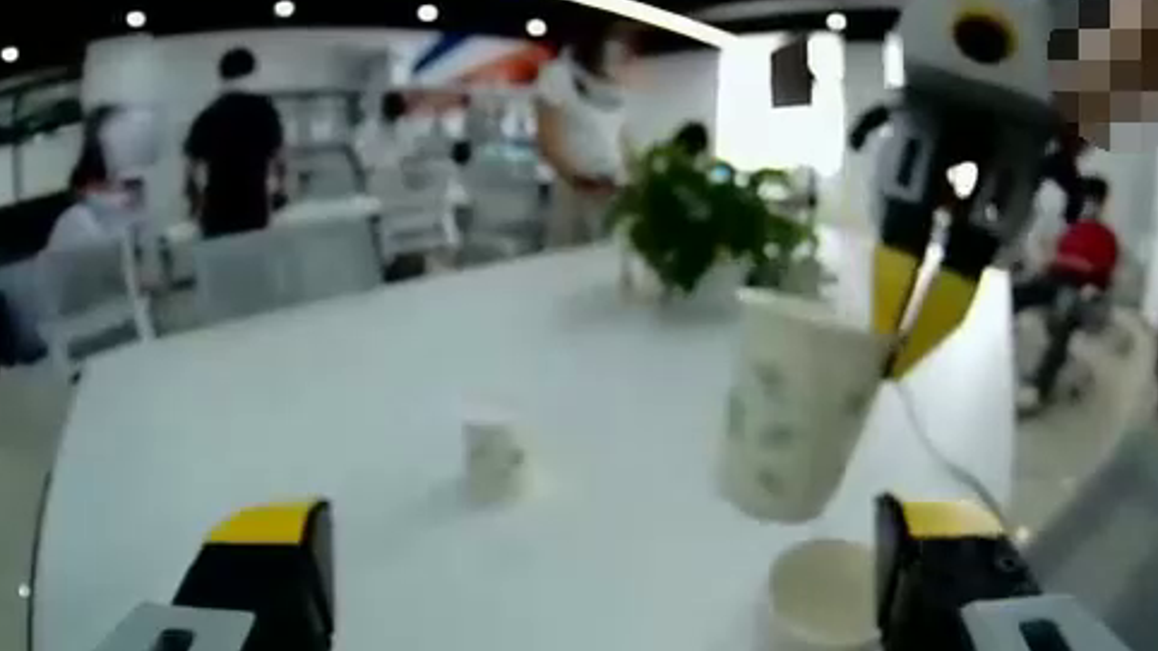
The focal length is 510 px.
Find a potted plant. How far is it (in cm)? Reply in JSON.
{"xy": [695, 217], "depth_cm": 81.2}
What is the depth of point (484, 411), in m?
0.436
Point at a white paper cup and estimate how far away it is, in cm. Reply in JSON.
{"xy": [818, 632], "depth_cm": 17.3}
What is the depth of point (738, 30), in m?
5.415
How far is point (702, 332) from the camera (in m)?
0.846
